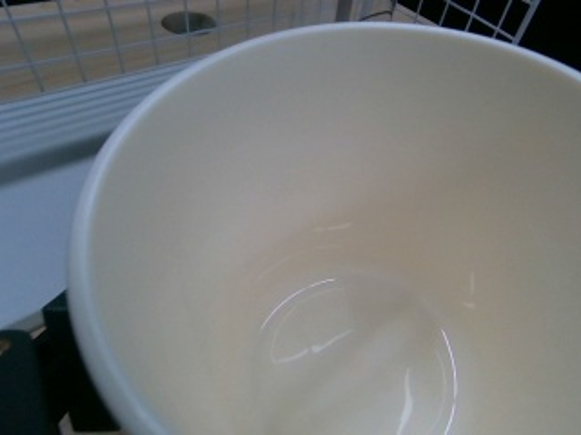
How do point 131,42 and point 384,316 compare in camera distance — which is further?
point 131,42

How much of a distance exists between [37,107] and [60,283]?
13.2 centimetres

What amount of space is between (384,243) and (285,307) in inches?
1.49

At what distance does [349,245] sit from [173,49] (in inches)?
11.04

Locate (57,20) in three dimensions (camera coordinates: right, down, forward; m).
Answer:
(-0.197, -0.167, 0.349)

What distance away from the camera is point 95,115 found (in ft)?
0.835

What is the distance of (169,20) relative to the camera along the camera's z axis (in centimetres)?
37.3

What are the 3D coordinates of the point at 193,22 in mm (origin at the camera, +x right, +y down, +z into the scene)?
(-90, -183, 376)

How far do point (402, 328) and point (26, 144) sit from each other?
0.228 meters

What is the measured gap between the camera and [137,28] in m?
0.359

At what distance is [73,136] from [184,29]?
7.05 inches

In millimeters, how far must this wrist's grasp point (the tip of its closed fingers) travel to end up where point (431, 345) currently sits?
39

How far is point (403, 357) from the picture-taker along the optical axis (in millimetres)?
112

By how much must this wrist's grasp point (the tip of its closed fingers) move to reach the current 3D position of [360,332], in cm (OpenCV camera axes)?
(0.3, 2.7, 0.5)

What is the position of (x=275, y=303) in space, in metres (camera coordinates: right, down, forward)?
(-0.004, 0.026, 0.121)

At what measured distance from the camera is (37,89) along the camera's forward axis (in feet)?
0.947

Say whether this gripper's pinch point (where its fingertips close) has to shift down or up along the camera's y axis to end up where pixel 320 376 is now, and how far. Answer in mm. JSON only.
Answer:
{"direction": "down", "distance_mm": 35}

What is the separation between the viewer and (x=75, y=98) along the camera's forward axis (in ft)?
0.862

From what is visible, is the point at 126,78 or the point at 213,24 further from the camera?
the point at 213,24

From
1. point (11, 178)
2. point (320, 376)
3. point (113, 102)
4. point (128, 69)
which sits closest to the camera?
point (320, 376)

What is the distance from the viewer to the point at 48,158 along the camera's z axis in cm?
22.7

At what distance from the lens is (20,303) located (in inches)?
6.83

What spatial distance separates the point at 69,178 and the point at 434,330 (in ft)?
0.651

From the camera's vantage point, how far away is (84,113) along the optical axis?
0.254 metres

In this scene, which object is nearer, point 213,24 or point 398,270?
point 398,270

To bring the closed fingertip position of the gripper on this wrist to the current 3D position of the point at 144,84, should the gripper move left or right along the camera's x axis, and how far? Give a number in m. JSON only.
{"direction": "left", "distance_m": 0.119}

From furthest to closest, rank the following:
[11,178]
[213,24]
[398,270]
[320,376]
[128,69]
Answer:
[213,24] → [128,69] → [11,178] → [398,270] → [320,376]
